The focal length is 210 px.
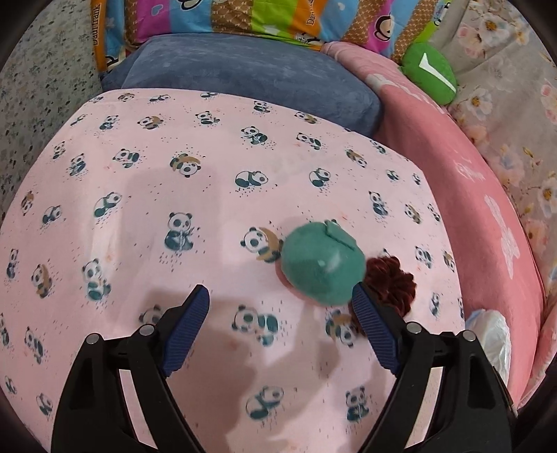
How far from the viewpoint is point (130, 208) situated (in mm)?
161

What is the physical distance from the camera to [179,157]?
0.20 meters

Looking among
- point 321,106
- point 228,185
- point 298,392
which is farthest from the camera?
point 321,106

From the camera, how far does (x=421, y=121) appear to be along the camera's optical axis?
17.09 inches

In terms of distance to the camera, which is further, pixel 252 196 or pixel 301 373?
pixel 252 196

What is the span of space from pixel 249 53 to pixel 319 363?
2.183ft

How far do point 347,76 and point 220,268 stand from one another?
698 millimetres

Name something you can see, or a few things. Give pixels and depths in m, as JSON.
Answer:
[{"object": "pink panda-print sheet", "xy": [174, 216], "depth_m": 0.171}, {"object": "blue cushion", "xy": [250, 73], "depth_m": 0.372}, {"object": "dark red velvet scrunchie", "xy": [393, 282], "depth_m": 0.179}, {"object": "teal felt ball", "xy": [322, 265], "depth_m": 0.151}]

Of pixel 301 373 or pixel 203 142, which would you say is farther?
pixel 203 142

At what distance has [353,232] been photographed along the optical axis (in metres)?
0.22

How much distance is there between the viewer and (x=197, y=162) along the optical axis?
20.6 cm

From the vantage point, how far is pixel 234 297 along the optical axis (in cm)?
15.5

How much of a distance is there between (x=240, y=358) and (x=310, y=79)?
0.57m

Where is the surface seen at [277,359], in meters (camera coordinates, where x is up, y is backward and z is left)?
(-0.101, -0.141, 0.001)

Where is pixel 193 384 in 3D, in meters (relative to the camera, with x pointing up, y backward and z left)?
(-0.113, -0.114, 0.062)

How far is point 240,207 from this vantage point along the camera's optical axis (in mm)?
193

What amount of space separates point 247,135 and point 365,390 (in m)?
0.30

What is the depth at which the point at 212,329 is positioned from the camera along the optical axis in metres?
0.14
